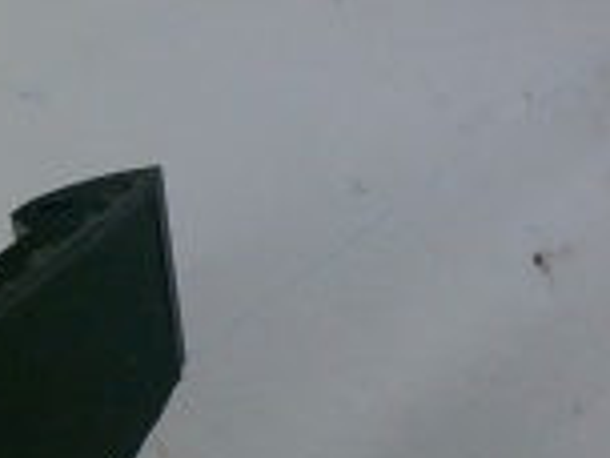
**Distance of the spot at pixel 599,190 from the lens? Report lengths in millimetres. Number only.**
259

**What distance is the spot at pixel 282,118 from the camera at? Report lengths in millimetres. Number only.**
268

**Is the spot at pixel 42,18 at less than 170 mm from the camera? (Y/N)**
N

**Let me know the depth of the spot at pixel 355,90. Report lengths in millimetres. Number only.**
274

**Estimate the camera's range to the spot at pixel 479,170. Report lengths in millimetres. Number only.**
262

